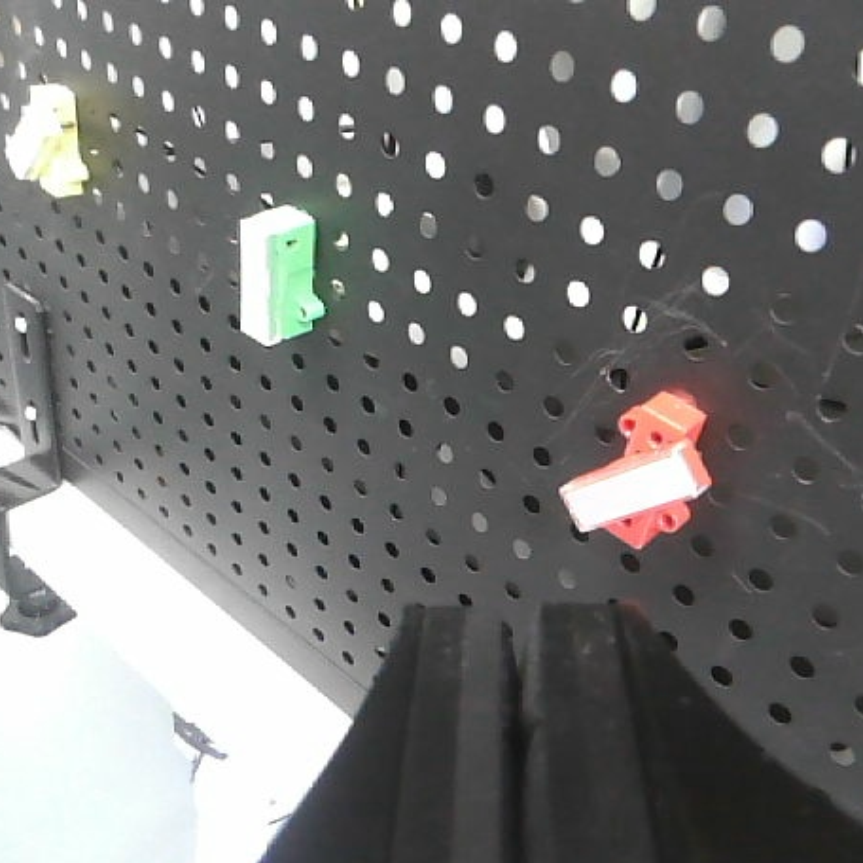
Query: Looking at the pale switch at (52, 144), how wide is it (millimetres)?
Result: 26 millimetres
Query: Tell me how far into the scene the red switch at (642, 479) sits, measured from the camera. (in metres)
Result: 0.215 metres
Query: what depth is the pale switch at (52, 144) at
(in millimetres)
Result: 327 millimetres
